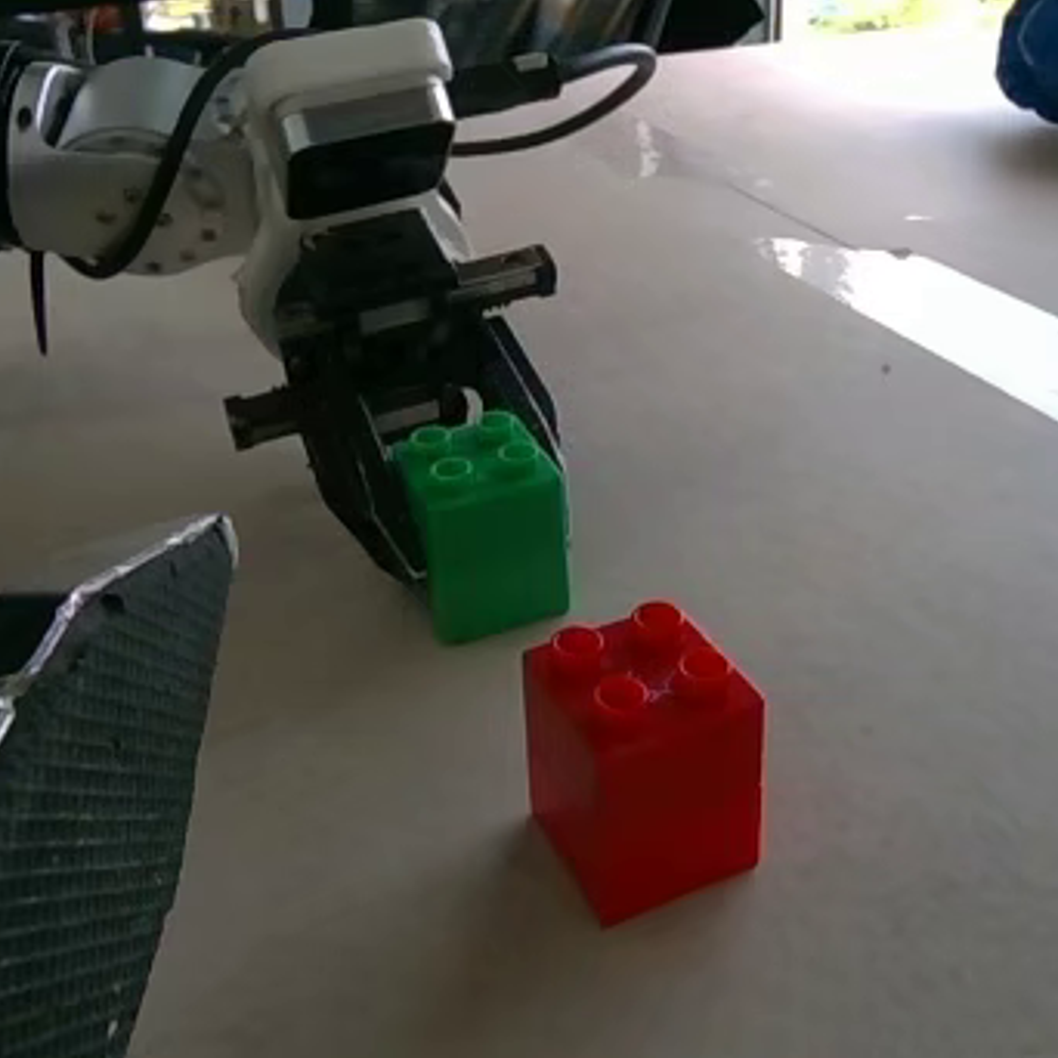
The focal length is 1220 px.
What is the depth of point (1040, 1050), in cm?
17.7
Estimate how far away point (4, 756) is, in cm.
6.5
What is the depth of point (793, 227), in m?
0.521
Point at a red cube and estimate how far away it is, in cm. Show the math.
Position in the image: (645, 750)
Edges: (594, 626), (702, 889)
Apparent span = sqrt((702 - 594)^2 + (889 - 626)^2) = 284 px
Real span ≈ 4.8 cm
Distance from the camera = focal length * real span / apparent span = 1220 * 4.8 / 284 = 20.6 cm
